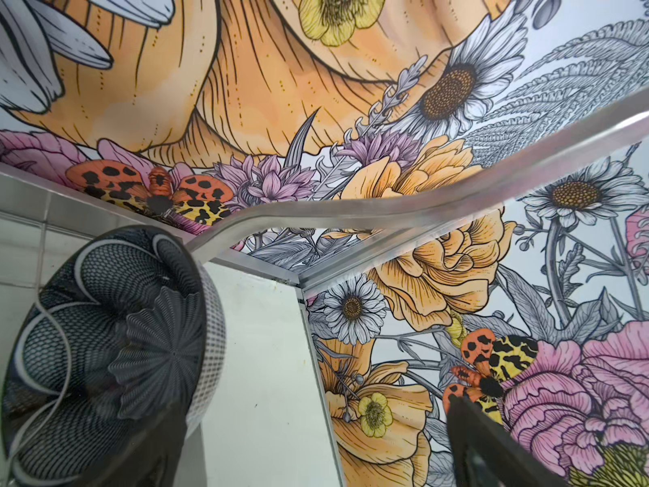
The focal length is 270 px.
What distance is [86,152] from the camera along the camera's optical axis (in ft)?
0.704

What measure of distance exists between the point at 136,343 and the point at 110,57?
0.545 feet

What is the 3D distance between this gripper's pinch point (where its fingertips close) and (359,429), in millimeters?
425

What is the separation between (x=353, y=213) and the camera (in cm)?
14.4

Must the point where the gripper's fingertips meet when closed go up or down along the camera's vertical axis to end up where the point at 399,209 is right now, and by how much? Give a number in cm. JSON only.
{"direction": "up", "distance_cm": 7.0}

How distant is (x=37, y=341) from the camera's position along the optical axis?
0.444 feet

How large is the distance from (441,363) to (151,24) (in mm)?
476

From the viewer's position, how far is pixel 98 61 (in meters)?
0.170

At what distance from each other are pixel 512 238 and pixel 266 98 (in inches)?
15.55

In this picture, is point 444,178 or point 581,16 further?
point 444,178

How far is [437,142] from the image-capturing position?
1.083 feet

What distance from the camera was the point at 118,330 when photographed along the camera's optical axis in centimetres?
15.9

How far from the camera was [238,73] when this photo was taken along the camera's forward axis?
0.658 ft

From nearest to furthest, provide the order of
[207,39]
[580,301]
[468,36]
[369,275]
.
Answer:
[207,39], [468,36], [580,301], [369,275]

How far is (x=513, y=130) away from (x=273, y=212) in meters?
0.345

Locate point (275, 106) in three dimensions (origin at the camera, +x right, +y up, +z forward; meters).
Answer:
(-0.041, 0.105, 0.230)

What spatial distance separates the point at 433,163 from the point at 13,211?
0.388m

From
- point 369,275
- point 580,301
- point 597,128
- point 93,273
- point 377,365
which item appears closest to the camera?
point 597,128

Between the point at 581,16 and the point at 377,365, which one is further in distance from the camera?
the point at 377,365

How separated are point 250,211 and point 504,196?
0.459 feet

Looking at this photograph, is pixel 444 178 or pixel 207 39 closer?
pixel 207 39

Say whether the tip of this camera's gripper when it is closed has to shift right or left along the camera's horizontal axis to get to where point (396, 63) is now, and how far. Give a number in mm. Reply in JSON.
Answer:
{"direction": "right", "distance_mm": 63}

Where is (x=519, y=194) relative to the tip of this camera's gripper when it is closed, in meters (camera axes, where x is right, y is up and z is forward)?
(0.090, 0.075, 0.033)

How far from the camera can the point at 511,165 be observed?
0.117 metres

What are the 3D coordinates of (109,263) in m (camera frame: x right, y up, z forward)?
(-0.121, -0.011, 0.149)

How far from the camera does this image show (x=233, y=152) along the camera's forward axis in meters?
0.255

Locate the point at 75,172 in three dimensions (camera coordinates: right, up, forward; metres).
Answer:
(-0.210, 0.056, 0.225)
